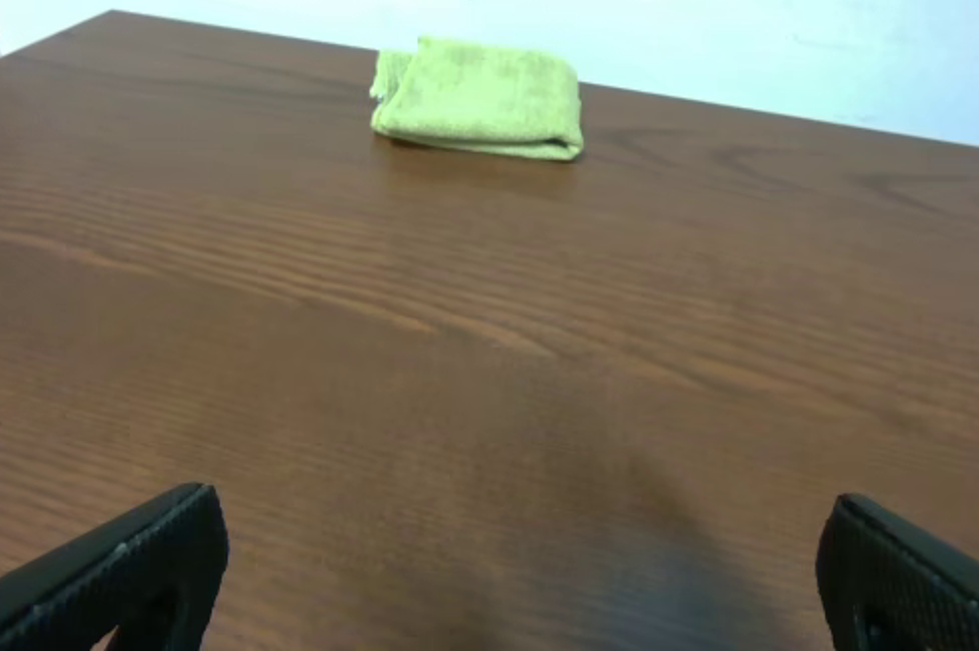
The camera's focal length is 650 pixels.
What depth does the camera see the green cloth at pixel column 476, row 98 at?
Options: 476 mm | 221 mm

476 mm

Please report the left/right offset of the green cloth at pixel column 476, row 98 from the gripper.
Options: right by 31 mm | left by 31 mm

left by 31 mm

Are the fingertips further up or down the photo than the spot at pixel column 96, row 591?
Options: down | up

up

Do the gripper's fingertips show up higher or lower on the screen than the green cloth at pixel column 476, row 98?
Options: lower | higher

lower

